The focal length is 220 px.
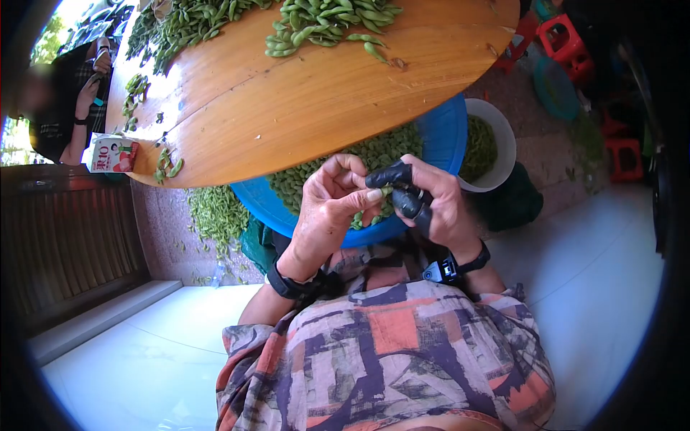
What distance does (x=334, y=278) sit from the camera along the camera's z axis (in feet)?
1.003

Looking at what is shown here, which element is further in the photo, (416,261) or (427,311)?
(416,261)

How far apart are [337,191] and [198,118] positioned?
23.2 cm

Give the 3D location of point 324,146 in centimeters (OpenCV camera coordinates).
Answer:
(-1.0, -6.6, 24.8)

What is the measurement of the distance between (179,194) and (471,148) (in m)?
1.553

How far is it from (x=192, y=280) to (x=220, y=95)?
53.32 inches

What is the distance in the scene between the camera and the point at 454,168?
0.285 metres

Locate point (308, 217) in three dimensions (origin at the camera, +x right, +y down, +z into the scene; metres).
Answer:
(-0.026, 0.016, 0.238)

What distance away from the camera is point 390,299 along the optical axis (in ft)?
0.806

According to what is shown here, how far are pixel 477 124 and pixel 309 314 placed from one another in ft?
2.687

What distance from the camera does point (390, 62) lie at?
22.2 cm

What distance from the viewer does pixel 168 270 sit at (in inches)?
46.35

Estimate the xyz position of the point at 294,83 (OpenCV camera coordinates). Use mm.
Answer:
(-48, -148, 242)

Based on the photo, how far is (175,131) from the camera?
0.891 feet

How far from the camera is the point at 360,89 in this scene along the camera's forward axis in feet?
0.764

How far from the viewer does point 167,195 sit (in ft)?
3.757

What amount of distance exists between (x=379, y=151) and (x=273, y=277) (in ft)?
0.898

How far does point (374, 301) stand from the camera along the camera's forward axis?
25.0 cm

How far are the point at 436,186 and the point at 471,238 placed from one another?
83 millimetres
